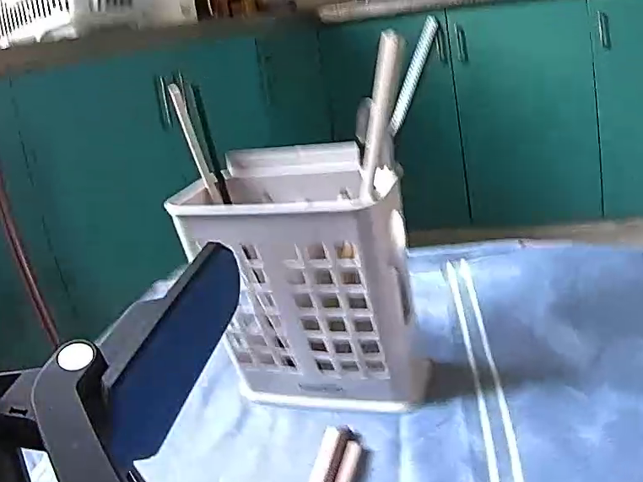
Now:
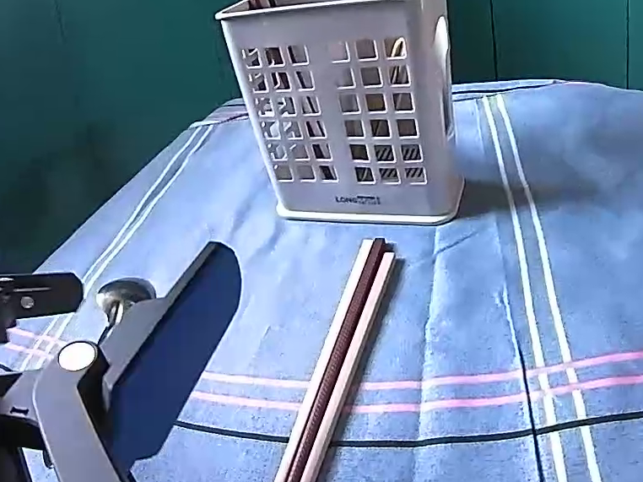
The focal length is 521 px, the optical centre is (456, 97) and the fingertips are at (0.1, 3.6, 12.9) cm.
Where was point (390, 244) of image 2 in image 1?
[355, 433]
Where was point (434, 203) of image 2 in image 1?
[397, 392]
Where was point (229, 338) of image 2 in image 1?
out of view
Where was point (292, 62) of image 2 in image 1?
[246, 259]
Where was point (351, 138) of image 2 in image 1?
[309, 333]
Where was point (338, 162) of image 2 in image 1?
[299, 354]
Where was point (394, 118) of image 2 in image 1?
[350, 316]
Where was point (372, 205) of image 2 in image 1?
[336, 393]
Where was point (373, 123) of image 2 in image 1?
[329, 320]
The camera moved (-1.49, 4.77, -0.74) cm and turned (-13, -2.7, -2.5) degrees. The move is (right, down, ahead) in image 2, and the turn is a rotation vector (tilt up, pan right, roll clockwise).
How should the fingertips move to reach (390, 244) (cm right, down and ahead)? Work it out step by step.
Same point in image 1: (355, 433)
Lens distortion: too large to triangulate
Depth by eye ≈ 33.1 cm
Right of the camera ≈ -4.4 cm
Down from the camera ≈ 9.7 cm
Offset = (right, down, depth) − fingertips = (-4.4, 9.7, 33.1) − (0.1, 3.6, 12.9) = (-4.5, 6.1, 20.2) cm
If I closed now, would that point be between the fingertips? no
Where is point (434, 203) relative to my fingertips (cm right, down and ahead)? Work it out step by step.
Same point in image 1: (397, 392)
Lens distortion: too large to triangulate
Depth by eye ≈ 34.2 cm
Right of the camera ≈ -1.5 cm
Down from the camera ≈ 7.1 cm
Offset = (right, down, depth) − fingertips = (-1.5, 7.1, 34.2) − (0.1, 3.6, 12.9) = (-1.6, 3.5, 21.3) cm
If I closed now, would that point be between the fingertips? no
